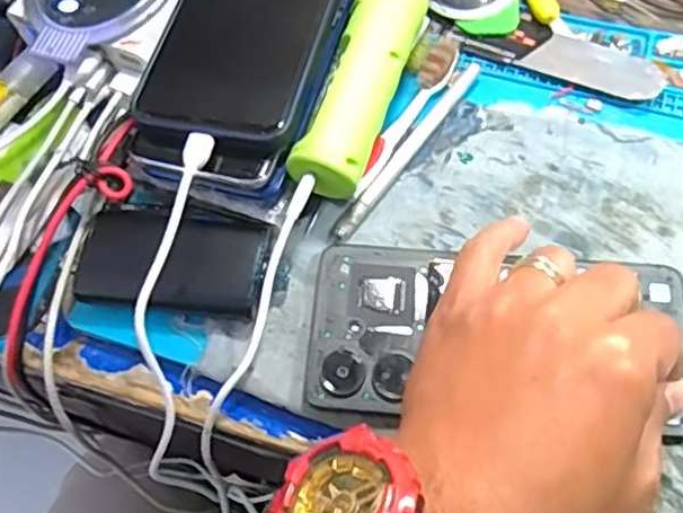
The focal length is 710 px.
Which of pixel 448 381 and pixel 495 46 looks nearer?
pixel 448 381

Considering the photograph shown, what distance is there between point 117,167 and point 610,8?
288 mm

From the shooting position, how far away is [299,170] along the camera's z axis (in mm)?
328

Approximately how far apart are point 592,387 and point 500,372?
0.099ft

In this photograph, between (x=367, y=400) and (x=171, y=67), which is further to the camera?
(x=171, y=67)

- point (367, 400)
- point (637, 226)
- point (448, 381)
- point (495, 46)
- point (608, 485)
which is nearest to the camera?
point (608, 485)

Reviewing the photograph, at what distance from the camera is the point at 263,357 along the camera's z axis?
32.7 centimetres

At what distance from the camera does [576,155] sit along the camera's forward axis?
35.8 cm

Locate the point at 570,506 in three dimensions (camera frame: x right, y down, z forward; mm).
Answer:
(72, 79, 225)

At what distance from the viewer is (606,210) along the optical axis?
34.5 cm

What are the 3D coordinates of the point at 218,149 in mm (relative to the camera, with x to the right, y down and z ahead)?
(-57, -49, 328)

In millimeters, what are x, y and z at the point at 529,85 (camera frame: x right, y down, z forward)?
(101, -93, 377)

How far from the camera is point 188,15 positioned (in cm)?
36.8

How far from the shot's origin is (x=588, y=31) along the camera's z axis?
38.8cm

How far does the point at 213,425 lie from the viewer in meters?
0.330

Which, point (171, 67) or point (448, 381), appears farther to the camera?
point (171, 67)

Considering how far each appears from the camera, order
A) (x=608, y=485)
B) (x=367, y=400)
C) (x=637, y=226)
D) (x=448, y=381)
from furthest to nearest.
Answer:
(x=637, y=226), (x=367, y=400), (x=448, y=381), (x=608, y=485)

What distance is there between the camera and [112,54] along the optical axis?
0.377 m

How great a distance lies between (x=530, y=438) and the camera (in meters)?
0.229

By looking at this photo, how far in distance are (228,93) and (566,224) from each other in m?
0.195

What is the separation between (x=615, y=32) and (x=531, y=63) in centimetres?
5.5

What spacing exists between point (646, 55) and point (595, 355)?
21.9 cm

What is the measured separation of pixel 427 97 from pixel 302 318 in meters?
0.138
